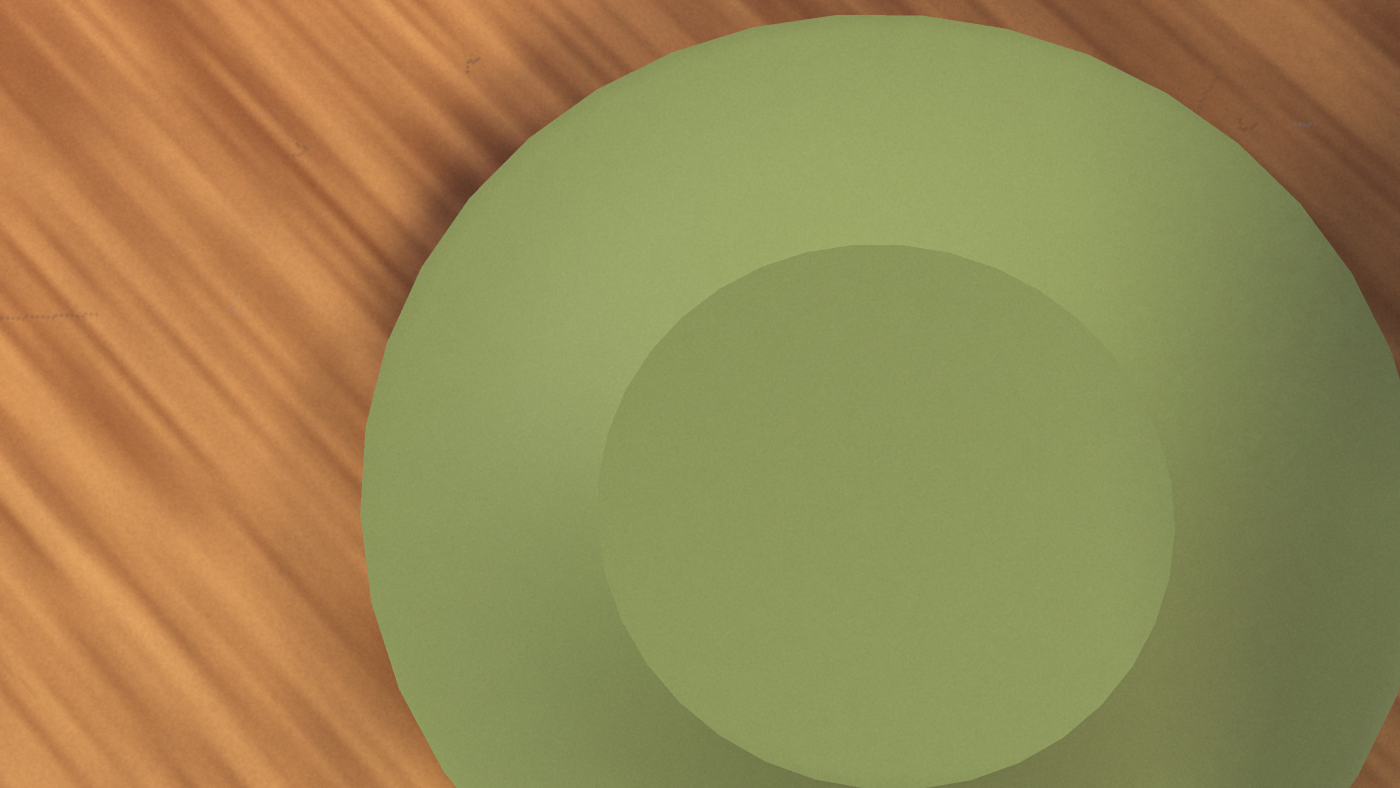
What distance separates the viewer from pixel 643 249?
1.280 feet

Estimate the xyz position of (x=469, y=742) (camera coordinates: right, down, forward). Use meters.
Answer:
(-0.034, 0.051, 0.351)

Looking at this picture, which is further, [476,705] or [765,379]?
[765,379]

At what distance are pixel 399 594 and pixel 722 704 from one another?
0.05 meters

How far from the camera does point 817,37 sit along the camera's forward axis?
0.40m

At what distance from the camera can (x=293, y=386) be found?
39.1 cm

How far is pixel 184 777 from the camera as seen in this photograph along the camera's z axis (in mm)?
367

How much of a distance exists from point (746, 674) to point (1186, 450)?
3.10 inches

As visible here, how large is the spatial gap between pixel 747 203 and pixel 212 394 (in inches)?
3.63

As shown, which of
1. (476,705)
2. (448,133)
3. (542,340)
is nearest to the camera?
(476,705)

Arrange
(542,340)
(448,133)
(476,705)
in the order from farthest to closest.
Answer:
(448,133), (542,340), (476,705)

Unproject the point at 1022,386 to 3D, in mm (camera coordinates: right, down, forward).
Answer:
(52, -1, 387)

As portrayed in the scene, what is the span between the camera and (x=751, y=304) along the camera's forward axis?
0.39 metres

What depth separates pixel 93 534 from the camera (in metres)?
0.38

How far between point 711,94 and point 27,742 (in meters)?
0.15

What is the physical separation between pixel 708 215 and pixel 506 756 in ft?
0.32

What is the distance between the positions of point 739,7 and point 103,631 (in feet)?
0.49

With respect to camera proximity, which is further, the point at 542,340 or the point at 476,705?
the point at 542,340

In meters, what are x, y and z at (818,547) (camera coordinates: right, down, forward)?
(0.019, 0.024, 0.377)

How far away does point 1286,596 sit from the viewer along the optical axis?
0.37 meters

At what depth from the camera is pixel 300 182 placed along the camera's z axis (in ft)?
1.33

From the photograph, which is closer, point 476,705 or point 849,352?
point 476,705

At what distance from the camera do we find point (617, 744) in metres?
0.36
